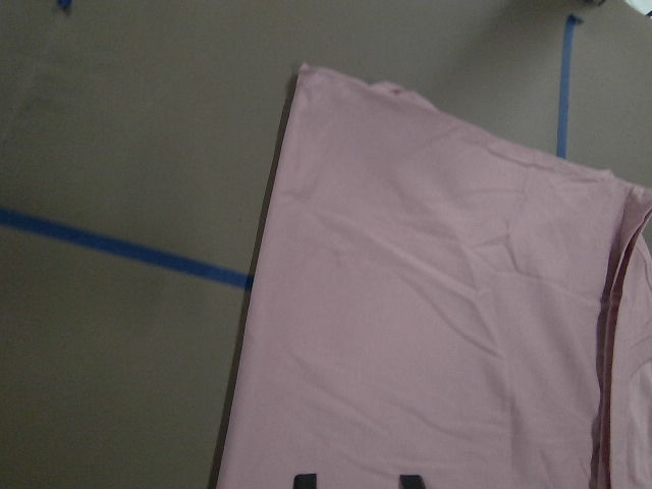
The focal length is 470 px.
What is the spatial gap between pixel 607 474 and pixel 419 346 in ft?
0.625

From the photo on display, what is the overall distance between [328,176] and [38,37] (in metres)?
0.186

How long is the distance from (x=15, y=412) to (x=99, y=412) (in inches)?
1.52

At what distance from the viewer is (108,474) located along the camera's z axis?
24.7 cm

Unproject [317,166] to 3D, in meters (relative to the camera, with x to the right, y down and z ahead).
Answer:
(-0.006, -0.052, 0.304)

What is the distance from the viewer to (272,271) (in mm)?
290

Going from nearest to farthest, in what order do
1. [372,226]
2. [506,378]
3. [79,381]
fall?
[79,381] → [372,226] → [506,378]

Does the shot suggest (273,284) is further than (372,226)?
No

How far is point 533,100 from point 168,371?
33.3cm

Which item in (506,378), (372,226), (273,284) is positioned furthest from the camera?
(506,378)

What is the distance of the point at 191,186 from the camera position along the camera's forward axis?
279 mm

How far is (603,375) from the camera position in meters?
0.369

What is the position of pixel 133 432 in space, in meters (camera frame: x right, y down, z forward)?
(-0.103, 0.099, 0.253)

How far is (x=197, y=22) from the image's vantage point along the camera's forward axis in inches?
11.69

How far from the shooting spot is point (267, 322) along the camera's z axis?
0.284 metres

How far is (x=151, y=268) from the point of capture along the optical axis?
0.881ft

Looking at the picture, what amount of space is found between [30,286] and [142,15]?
0.562ft

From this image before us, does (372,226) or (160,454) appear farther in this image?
(372,226)

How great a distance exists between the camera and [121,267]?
0.264 meters

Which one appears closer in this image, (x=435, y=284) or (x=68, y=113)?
(x=68, y=113)

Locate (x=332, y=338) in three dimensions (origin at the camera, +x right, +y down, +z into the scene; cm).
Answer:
(0.4, 5.7, 29.6)

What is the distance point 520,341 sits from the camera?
34.6 cm

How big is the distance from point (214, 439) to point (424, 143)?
0.235 metres
